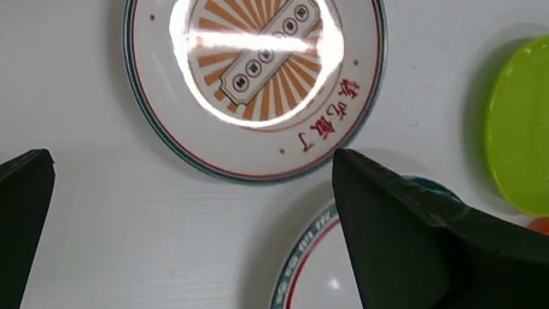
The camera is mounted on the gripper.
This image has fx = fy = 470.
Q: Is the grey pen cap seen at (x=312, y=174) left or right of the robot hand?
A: I can't answer that: there isn't a grey pen cap in the photo.
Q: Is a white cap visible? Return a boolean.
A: false
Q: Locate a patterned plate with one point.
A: (x=253, y=34)
